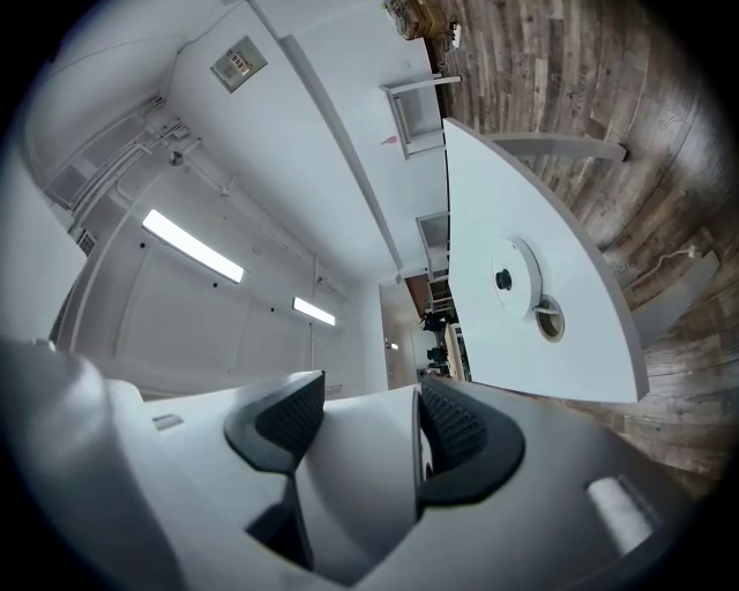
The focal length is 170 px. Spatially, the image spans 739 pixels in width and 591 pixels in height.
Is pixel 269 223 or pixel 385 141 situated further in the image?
pixel 269 223

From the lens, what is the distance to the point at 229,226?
1.96m

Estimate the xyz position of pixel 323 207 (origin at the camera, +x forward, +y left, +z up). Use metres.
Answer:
(2.549, 0.770, 1.331)

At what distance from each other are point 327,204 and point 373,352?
129.56 inches

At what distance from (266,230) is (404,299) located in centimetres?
462.4

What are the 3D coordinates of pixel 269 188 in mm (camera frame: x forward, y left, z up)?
(2099, 1492, 1488)

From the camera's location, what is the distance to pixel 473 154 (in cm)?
25.0

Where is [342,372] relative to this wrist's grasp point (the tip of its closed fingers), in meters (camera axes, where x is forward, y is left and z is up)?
(3.926, 0.737, -1.946)

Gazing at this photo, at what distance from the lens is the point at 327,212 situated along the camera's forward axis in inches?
104.35

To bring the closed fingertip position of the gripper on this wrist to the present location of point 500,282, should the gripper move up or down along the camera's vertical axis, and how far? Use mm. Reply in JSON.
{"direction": "up", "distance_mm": 68}

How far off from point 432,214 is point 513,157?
3.09 meters

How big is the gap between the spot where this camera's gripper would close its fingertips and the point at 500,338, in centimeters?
39.2

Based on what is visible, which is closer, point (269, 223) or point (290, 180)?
point (290, 180)

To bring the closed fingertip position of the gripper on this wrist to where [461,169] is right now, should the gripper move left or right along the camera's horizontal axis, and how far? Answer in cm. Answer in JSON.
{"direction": "right", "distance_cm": 21.7}

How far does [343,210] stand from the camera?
2.65 m

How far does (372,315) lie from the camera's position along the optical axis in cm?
440.2

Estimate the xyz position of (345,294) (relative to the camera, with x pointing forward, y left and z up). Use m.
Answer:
(4.698, 0.728, -0.100)

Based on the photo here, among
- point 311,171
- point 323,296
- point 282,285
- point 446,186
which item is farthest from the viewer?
point 323,296

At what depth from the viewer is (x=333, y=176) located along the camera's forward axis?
209.8cm

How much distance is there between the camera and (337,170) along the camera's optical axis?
80.10 inches

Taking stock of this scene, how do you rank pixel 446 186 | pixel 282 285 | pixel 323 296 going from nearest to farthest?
pixel 446 186 < pixel 282 285 < pixel 323 296

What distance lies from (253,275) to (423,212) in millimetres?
2975

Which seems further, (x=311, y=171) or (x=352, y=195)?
(x=352, y=195)

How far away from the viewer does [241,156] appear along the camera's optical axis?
158.0 centimetres

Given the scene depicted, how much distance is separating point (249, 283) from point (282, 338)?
3.498ft

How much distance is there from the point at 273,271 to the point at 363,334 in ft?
8.39

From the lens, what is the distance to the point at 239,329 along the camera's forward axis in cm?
201.3
